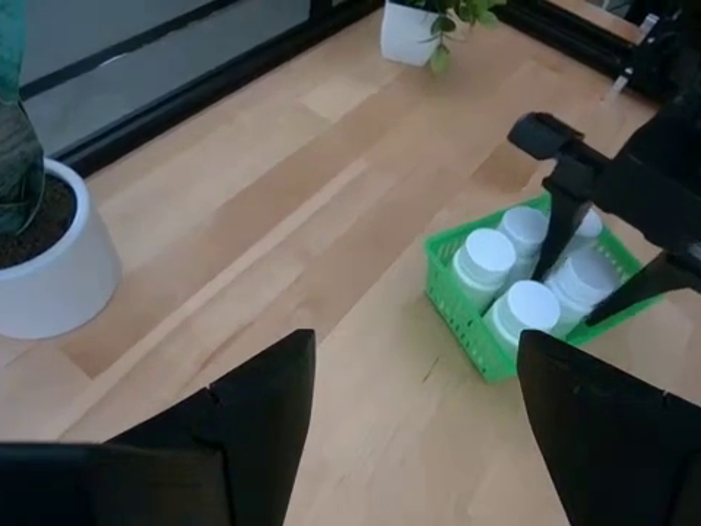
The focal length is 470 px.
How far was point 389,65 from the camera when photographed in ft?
1.853

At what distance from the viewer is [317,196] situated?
42.5 cm

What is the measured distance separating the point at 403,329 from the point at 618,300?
14.8 cm

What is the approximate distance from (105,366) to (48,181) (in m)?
0.124

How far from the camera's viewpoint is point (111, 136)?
40.3 cm

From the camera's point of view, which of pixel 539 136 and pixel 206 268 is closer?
pixel 539 136

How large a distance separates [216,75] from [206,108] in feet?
0.123

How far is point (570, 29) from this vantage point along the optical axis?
2.179 ft

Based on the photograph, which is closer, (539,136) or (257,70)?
(539,136)

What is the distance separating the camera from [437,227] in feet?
1.397

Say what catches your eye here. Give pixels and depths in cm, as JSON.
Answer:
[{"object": "basket", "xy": [454, 310], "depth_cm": 33.8}]

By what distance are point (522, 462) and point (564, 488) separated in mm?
263

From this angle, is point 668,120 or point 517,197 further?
point 517,197

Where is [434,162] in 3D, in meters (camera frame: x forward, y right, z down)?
(0.476, 0.085, -0.101)

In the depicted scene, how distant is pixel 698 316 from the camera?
1.345ft

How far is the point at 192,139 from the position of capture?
44.2cm

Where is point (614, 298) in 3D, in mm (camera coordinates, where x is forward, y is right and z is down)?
(301, 171, 23)

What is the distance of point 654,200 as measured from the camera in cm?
22.3
